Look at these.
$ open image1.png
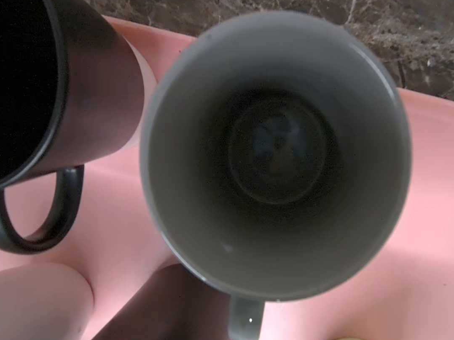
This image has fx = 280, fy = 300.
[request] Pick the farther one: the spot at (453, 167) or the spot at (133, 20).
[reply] spot at (133, 20)
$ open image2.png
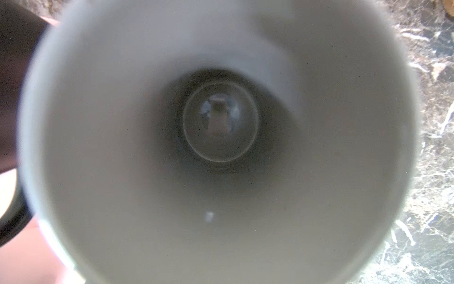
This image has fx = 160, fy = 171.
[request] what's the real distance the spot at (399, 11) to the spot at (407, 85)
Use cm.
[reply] 17.8
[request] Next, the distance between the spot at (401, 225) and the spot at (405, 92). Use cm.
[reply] 24.3
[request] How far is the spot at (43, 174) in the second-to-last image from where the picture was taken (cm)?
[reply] 12.4
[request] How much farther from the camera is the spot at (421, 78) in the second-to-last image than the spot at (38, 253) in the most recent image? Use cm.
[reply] 4.7
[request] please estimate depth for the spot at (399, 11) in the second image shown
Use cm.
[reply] 13.9
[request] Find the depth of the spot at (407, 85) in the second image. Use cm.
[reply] 3.5
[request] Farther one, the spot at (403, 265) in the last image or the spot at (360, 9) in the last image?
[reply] spot at (403, 265) in the last image
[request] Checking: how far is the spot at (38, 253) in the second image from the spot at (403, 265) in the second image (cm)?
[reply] 38.0
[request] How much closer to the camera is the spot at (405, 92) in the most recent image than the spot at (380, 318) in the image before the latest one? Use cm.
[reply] 15.4
